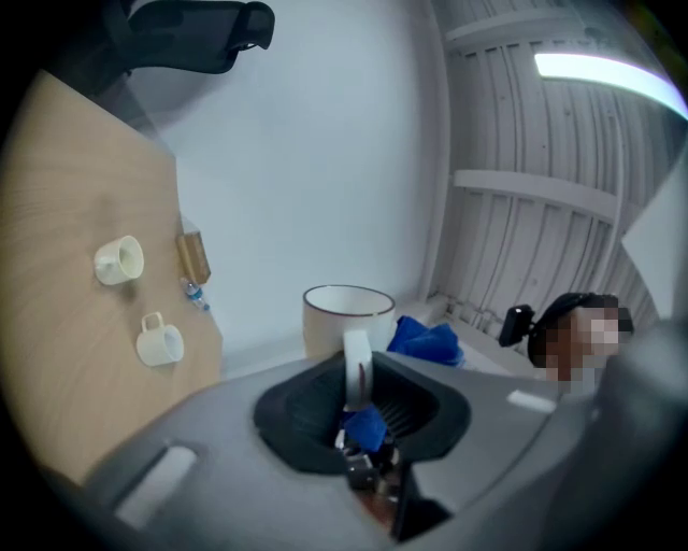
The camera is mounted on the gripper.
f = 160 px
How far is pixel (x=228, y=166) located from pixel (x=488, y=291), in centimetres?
roughly 227.5 centimetres
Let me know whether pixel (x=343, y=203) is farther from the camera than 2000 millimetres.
No.
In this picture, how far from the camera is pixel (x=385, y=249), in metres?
Roughly 1.211 metres from the viewpoint.
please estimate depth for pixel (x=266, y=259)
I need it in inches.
Around 32.0 inches.
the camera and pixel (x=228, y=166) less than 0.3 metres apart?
No.
